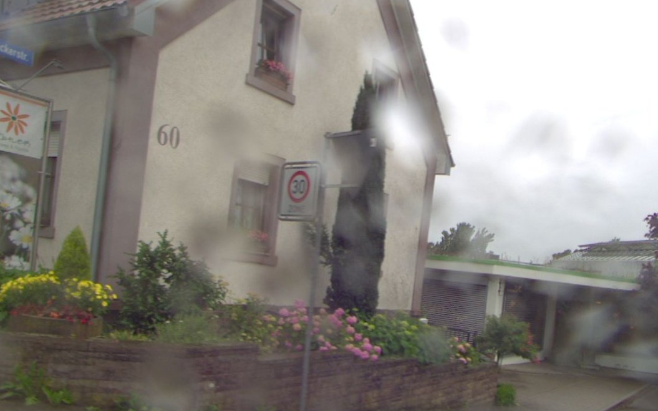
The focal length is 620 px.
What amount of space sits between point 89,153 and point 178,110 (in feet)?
4.52

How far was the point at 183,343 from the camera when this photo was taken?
6061 millimetres

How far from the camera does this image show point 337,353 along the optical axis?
7818 mm

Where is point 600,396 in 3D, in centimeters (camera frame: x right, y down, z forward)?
(783, 527, 1692)

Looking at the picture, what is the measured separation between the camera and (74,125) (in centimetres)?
925

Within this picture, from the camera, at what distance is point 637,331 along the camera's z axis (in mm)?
29482

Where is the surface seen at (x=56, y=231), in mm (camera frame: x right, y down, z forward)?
(-3947, 386, 9175)

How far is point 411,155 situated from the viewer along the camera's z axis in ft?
48.7

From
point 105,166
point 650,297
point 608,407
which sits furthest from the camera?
point 650,297

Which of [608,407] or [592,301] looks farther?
[592,301]

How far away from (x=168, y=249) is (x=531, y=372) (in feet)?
52.7

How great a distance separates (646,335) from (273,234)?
20954 mm

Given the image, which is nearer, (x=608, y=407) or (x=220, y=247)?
(x=220, y=247)

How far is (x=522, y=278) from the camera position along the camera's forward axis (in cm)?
2195

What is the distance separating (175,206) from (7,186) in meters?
2.16

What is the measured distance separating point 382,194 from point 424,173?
13.9 ft

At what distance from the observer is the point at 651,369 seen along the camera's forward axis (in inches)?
981

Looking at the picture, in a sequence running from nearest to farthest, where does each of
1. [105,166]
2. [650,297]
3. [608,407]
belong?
[105,166], [608,407], [650,297]

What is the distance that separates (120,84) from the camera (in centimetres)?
865

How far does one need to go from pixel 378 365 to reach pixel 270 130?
14.5ft

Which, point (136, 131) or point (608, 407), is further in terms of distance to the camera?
point (608, 407)

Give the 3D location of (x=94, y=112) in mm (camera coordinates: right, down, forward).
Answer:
(-3283, -1228, 9002)

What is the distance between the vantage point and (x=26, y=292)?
6543 mm
